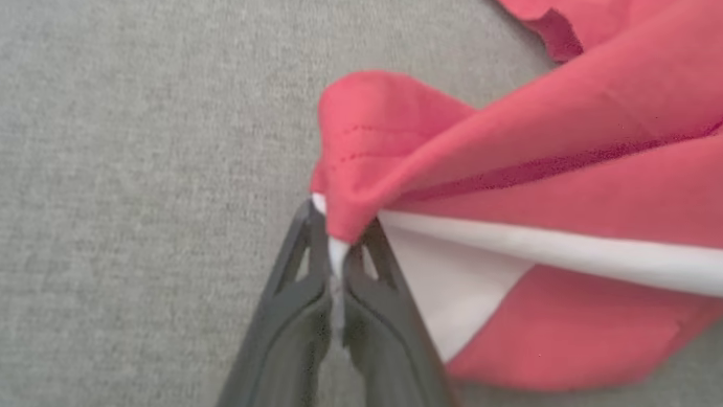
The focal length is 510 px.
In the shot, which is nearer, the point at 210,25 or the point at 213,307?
the point at 213,307

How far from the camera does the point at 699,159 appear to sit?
0.426 feet

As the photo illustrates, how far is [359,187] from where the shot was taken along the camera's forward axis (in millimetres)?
95

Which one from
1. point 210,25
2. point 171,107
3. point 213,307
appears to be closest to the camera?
point 213,307

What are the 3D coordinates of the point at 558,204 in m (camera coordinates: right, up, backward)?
(0.045, 0.000, -0.120)

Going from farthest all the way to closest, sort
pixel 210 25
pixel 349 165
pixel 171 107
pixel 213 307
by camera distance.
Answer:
pixel 210 25, pixel 171 107, pixel 213 307, pixel 349 165

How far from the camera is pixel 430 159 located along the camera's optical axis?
0.103m

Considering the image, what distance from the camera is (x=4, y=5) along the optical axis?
0.485ft

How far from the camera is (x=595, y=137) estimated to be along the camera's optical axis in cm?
12.8

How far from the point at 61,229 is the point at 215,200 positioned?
1.43 inches

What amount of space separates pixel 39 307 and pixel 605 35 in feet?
0.653

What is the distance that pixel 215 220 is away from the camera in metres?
0.128

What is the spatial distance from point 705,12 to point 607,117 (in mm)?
67

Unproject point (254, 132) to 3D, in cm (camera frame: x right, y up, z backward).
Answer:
(-3.1, 2.1, -14.5)

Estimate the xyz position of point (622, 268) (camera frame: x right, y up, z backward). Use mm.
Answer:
(60, -15, -121)

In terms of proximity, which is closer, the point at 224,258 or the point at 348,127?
the point at 348,127

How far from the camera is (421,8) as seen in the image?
0.645 ft

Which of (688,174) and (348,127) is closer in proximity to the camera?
(348,127)

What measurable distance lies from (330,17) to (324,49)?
0.73 inches

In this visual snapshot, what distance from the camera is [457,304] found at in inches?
4.64

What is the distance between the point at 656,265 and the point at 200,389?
10.7cm

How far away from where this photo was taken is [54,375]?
103 mm

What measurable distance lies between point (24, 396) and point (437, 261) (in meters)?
0.090
